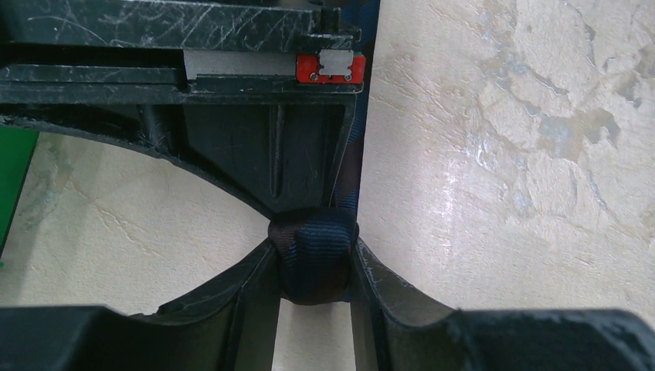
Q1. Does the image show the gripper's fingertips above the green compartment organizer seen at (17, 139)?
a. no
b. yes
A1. a

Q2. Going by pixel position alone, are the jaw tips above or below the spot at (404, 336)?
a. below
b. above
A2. b

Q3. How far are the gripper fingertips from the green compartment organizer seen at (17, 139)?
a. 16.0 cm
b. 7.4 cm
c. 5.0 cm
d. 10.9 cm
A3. a

